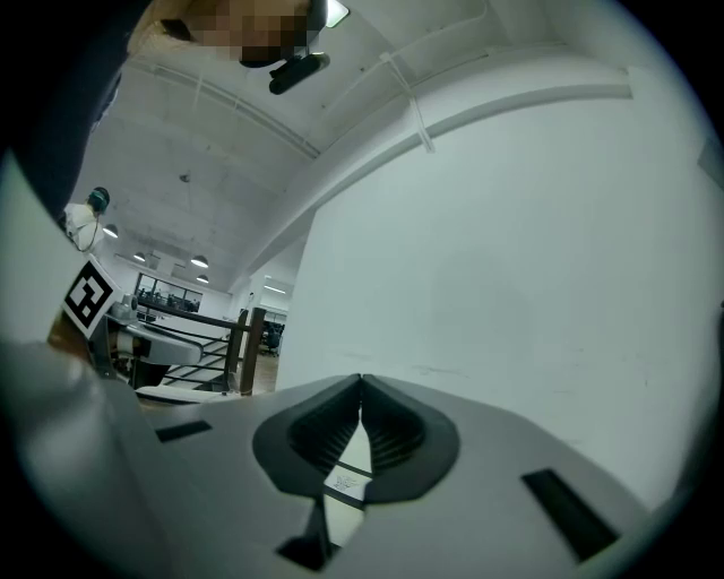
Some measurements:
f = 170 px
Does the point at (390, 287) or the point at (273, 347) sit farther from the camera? the point at (273, 347)
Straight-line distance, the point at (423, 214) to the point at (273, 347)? approx. 257.1 in
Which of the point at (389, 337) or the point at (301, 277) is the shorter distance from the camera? the point at (389, 337)
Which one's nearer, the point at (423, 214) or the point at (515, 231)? the point at (515, 231)
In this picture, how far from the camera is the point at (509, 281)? approx. 14.1 in
